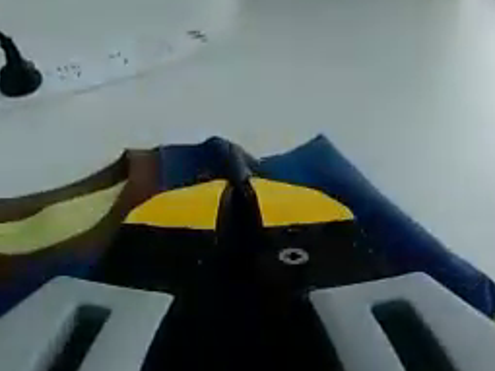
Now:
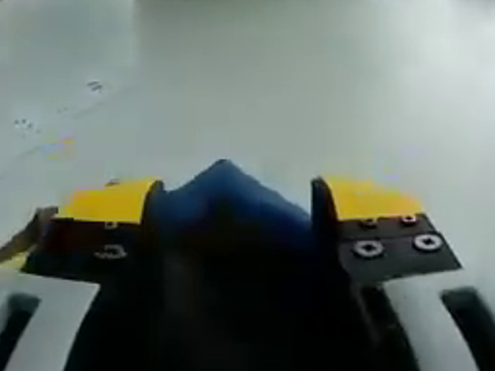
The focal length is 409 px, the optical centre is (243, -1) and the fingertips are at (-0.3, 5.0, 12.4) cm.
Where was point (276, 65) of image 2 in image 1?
[376, 52]
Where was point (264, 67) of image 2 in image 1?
[364, 52]
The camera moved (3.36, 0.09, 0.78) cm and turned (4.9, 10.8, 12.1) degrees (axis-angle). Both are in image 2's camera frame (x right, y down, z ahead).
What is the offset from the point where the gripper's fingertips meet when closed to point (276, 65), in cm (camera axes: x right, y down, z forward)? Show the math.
Same point in image 1: (376, 52)
Lens distortion: too large to triangulate
Depth ≈ 37.3 cm
Right of the camera = (x - centre x) * depth / focal length = (276 - 243) * 37.3 / 409 = 3.0 cm
Down from the camera = (y - centre y) * depth / focal length = (65 - (-1)) * 37.3 / 409 = 6.0 cm
From the fingertips = (right, down, depth) - fingertips = (3.0, 6.0, 37.3) - (-0.3, 5.0, 12.4) = (3.3, 1.0, 24.9) cm
Is that point where the fingertips would close? no
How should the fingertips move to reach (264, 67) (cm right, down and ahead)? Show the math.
Same point in image 1: (364, 52)
Lens distortion: too large to triangulate
Depth ≈ 37.2 cm
Right of the camera = (x - centre x) * depth / focal length = (264 - 243) * 37.2 / 409 = 1.9 cm
Down from the camera = (y - centre y) * depth / focal length = (67 - (-1)) * 37.2 / 409 = 6.2 cm
From the fingertips = (right, down, depth) - fingertips = (1.9, 6.2, 37.2) - (-0.3, 5.0, 12.4) = (2.2, 1.2, 24.8) cm
Is that point where the fingertips would close? no
